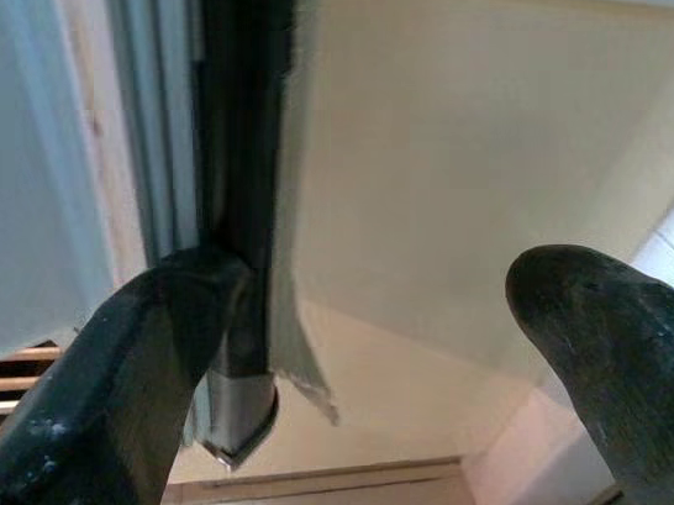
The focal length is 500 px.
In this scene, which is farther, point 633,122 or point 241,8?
point 633,122

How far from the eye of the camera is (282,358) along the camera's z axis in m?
0.13

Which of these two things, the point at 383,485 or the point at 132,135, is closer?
the point at 132,135

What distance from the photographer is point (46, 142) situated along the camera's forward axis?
85mm

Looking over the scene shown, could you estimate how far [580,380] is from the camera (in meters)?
0.08

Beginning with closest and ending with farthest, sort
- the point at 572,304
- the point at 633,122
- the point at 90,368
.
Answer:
the point at 90,368
the point at 572,304
the point at 633,122

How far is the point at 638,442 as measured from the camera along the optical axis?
0.07 metres

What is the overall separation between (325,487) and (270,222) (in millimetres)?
828

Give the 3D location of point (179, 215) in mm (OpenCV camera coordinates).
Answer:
(-30, -7, 94)

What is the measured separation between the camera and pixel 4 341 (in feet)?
0.34

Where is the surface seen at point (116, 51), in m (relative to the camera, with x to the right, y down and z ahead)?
(-0.032, -0.030, 0.072)

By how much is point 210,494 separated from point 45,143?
2.694 feet

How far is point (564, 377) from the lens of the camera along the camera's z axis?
0.290 ft

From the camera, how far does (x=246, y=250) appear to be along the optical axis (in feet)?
0.33

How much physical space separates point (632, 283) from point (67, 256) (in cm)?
10.3

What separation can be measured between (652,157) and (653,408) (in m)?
0.42

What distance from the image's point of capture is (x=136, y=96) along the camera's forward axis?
0.08 metres

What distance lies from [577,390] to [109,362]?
0.07 metres

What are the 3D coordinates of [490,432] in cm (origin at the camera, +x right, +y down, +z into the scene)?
(23.7, 27.8, 77.1)

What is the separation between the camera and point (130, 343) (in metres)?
0.06

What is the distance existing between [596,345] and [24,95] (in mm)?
100

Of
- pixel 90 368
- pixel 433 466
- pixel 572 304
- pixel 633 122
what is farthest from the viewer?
pixel 433 466
